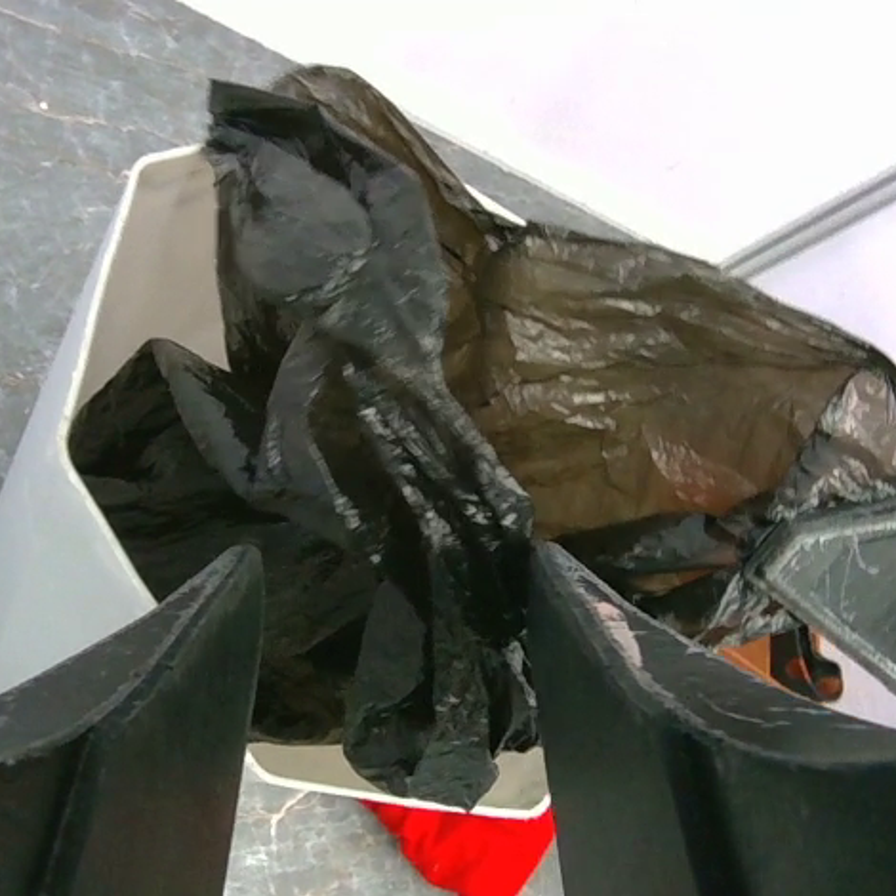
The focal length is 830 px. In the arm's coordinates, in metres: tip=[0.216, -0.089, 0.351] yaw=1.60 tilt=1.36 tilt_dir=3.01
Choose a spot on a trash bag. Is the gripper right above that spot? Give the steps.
Trash bag: at (504, 382)
Going straight down, the gripper lands at: (391, 562)
Error right in the picture ~ 0.019 m
Error up in the picture ~ 0.037 m
Picture right, in the arm's axes = (cos(yaw), sin(yaw)) = (cos(1.60), sin(1.60)) = (-0.029, 1.000)
Picture up, in the arm's axes = (-sin(yaw), cos(yaw)) = (-1.000, -0.029)
Move = error right * picture right + error up * picture up = 0.019 * (-0.029, 1.000) + 0.037 * (-1.000, -0.029) = (-0.038, 0.018) m
Goal = tip + move = (0.216, -0.089) + (-0.038, 0.018) = (0.178, -0.071) m
Length of the move = sqrt((-0.038)**2 + 0.018**2) = 0.042 m
Lined up (within 0.02 m)? 0.042 >= 0.02, so no
